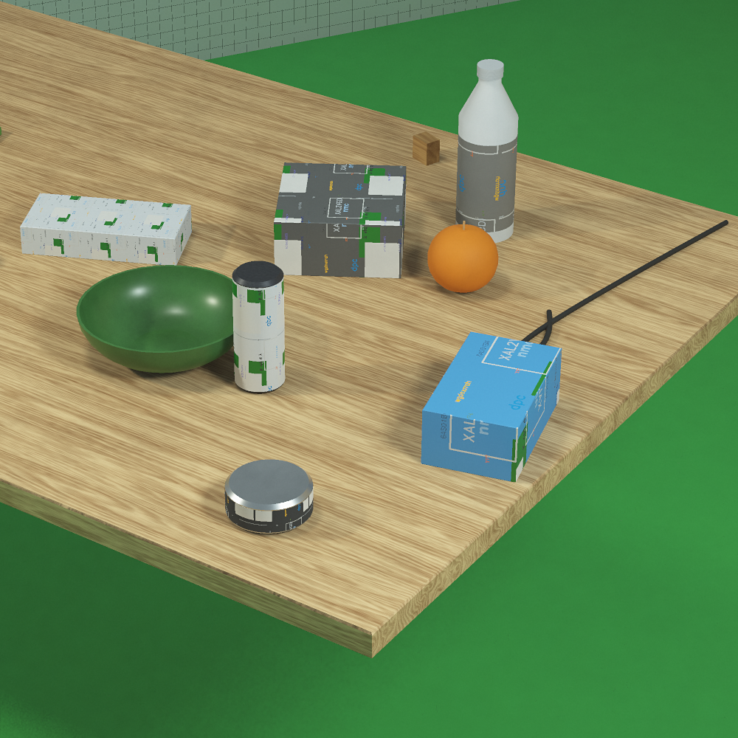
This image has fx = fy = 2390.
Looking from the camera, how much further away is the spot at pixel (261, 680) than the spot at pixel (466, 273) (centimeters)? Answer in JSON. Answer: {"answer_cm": 83}
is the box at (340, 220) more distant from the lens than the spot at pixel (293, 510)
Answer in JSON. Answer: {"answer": true}
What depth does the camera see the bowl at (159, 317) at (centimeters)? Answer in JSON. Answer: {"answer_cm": 261}
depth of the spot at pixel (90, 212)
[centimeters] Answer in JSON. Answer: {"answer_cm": 276}
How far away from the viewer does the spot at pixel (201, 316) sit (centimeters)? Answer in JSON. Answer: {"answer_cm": 261}
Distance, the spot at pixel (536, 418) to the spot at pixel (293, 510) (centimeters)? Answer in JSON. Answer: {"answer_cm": 29}
